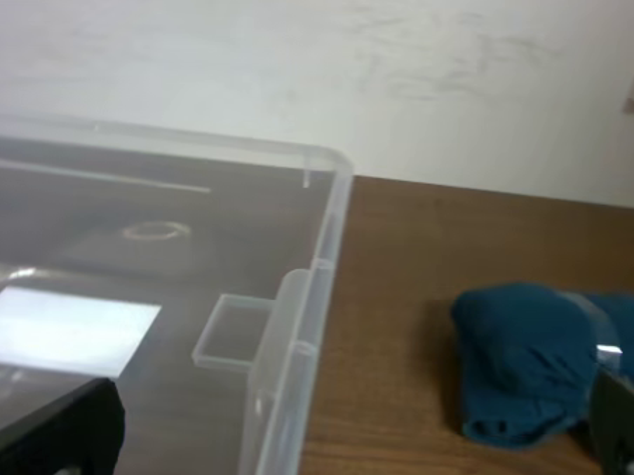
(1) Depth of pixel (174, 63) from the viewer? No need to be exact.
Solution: About 0.58 m
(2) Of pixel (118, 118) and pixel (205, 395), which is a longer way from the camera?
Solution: Pixel (118, 118)
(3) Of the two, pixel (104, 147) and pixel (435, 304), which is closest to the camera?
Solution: Pixel (104, 147)
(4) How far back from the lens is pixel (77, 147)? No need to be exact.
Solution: About 0.33 m
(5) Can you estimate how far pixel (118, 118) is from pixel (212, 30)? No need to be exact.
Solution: About 0.18 m
